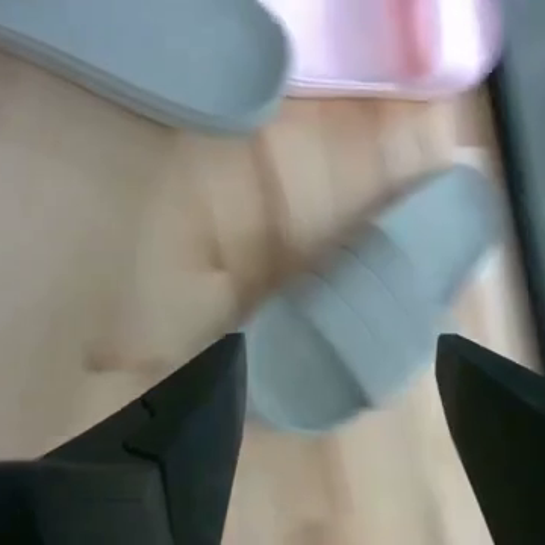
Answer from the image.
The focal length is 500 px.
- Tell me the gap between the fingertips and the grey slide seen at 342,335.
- 176 millimetres
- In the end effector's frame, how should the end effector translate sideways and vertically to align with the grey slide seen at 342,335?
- 8 millimetres to the right / 80 millimetres down
